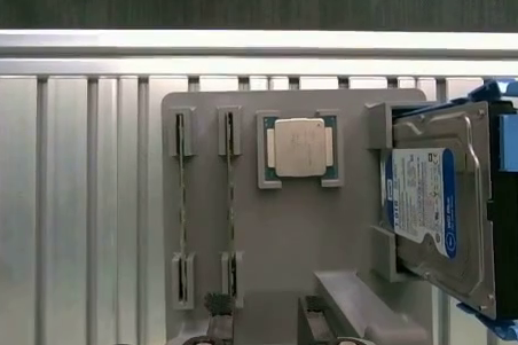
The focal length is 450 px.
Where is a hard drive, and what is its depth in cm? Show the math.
Pixel: (446, 216)
Edge pixels: (455, 105), (462, 302)
Size in pixels = sqrt((462 - 455)^2 + (302 - 105)^2) = 197 px
Real size ≈ 10.1 cm
Depth = focal length * real size / size in pixels = 450 * 10.1 / 197 = 23.1 cm
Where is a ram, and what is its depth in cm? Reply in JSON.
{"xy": [232, 204], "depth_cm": 34.3}
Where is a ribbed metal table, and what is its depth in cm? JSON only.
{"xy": [28, 238], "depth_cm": 35.1}
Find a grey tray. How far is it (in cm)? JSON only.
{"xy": [320, 238], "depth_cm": 34.9}
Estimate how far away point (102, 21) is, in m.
1.183
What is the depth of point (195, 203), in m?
0.346
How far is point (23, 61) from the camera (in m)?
0.356
